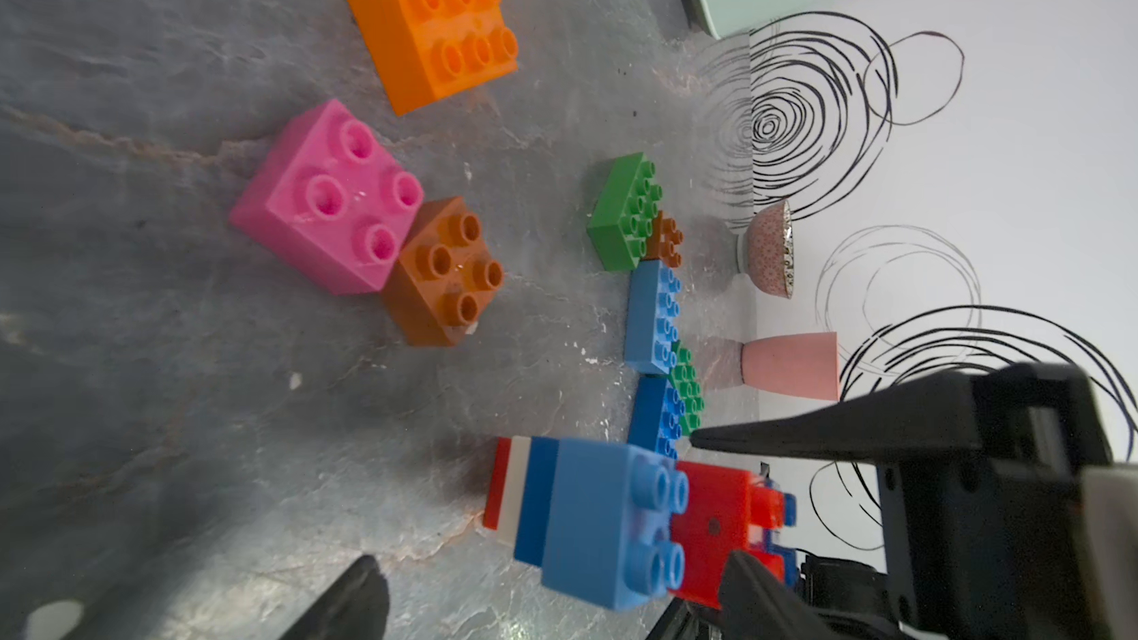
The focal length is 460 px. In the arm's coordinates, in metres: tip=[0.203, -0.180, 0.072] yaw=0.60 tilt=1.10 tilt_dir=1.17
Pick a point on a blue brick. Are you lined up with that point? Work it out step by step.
Blue brick: pixel (613, 559)
Where the gripper would land if it went straight down: (356, 504)
Error right in the picture ~ 0.012 m
Error up in the picture ~ -0.002 m
Picture right, in the arm's axes = (cos(yaw), sin(yaw)) = (cos(0.60), sin(0.60)) = (0.825, 0.565)
Picture up, in the arm's axes = (-sin(yaw), cos(yaw)) = (-0.565, 0.825)
Move = error right * picture right + error up * picture up = 0.012 * (0.825, 0.565) + (-0.002) * (-0.565, 0.825) = (0.011, 0.005) m
New position = tip + move = (0.203, -0.180) + (0.011, 0.005) = (0.214, -0.175) m
Distance to move = sqrt(0.011**2 + 0.005**2) = 0.012 m
Lined up (within 0.02 m)? 0.012 < 0.02, so yes
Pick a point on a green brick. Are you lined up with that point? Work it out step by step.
Green brick: pixel (631, 195)
Where the gripper would land if it went straight down: (356, 504)
Error right in the picture ~ 0.158 m
Error up in the picture ~ 0.114 m
Picture right, in the arm's axes = (cos(yaw), sin(yaw)) = (cos(0.60), sin(0.60)) = (0.825, 0.565)
Picture up, in the arm's axes = (-sin(yaw), cos(yaw)) = (-0.565, 0.825)
Move = error right * picture right + error up * picture up = 0.158 * (0.825, 0.565) + 0.114 * (-0.565, 0.825) = (0.066, 0.183) m
New position = tip + move = (0.203, -0.180) + (0.066, 0.183) = (0.269, 0.003) m
Distance to move = sqrt(0.066**2 + 0.183**2) = 0.195 m
Lined up (within 0.02 m)? 0.195 >= 0.02, so no
